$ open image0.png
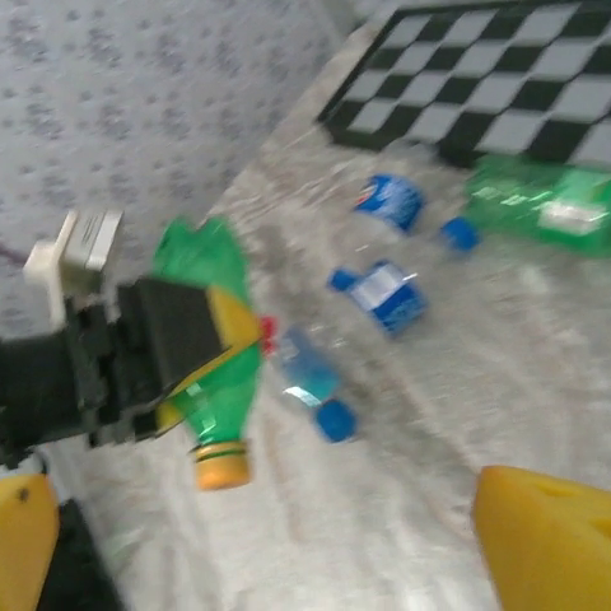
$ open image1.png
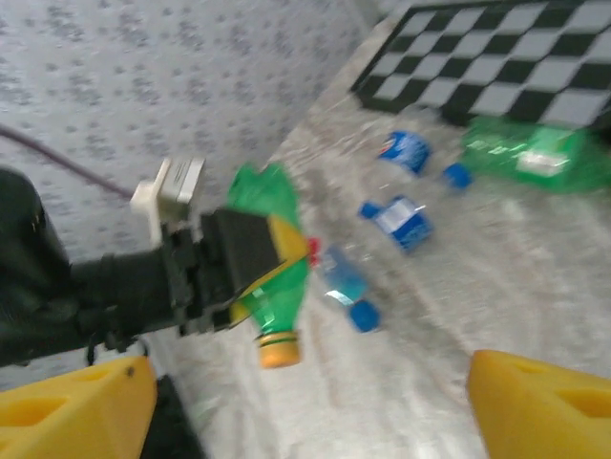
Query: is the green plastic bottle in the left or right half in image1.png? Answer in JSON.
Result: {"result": "right"}
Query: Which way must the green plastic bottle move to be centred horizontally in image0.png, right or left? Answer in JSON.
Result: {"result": "left"}
